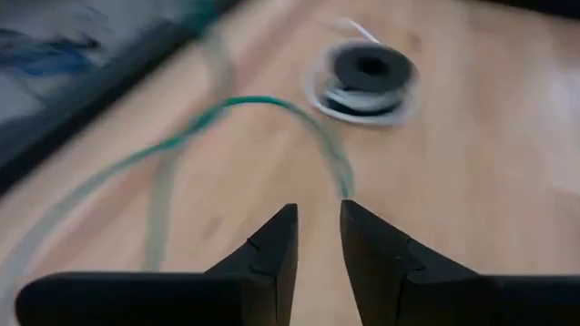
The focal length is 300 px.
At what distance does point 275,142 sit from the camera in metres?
0.221

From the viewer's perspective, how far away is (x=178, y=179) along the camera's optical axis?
195mm

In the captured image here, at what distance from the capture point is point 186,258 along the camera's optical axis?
0.163m

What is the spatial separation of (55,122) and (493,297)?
25.1cm

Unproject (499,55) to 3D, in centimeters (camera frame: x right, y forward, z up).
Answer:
(23.0, 32.0, 11.9)

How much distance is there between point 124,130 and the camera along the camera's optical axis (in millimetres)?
220

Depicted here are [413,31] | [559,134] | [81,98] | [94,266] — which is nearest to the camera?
[94,266]

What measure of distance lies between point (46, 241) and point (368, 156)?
206 mm

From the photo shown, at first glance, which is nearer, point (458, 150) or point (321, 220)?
point (321, 220)

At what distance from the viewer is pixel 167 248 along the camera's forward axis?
16.5cm

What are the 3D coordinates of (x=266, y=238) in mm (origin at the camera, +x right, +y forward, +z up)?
(-6, 74, -19)

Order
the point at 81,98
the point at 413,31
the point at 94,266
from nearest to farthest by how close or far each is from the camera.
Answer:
the point at 94,266, the point at 81,98, the point at 413,31

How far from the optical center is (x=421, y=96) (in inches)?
10.49

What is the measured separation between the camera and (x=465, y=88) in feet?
0.910

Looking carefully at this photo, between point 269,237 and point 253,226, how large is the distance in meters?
0.105

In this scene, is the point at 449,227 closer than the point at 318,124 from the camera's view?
Yes

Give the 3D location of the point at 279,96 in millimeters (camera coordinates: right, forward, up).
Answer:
(-9, 255, 58)

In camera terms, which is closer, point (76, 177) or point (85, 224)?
point (85, 224)

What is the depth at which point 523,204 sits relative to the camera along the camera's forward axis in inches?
7.77

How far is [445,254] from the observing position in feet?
0.564

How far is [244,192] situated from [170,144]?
7.0 cm

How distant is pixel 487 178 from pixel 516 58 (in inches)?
7.71

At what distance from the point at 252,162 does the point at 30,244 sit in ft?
0.437
